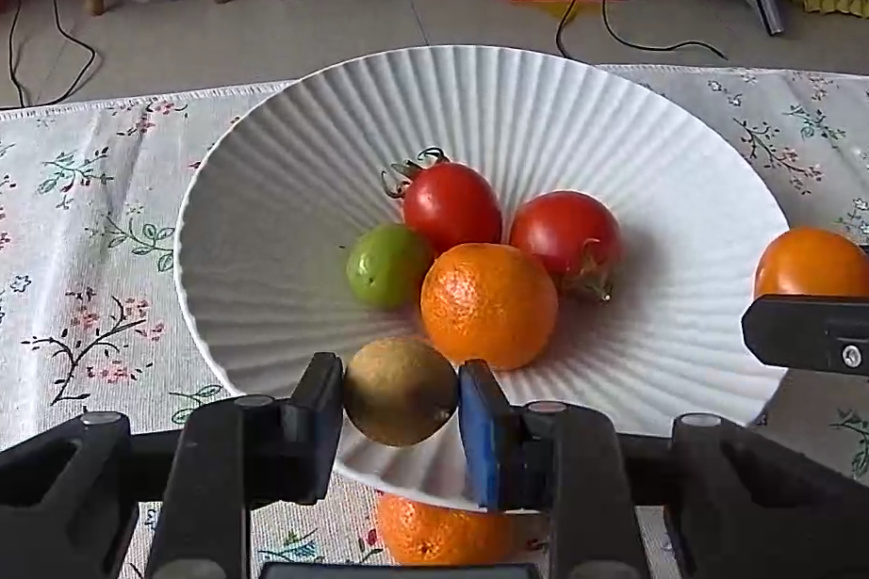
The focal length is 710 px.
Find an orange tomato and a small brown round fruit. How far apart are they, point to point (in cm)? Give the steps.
Orange tomato: pixel (809, 258), depth ≈ 15.9 cm
Small brown round fruit: pixel (401, 381), depth ≈ 14.1 cm
Gap across the image ≈ 10.8 cm
Depth gap = 15.9 - 14.1 = 1.8 cm
Straight-line distance = sqrt(gap across the image^2 + depth gap^2) = sqrt(10.8^2 + 1.8^2) = 10.9 cm
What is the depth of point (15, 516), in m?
0.06
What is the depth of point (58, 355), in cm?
22.5
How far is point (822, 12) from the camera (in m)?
1.28
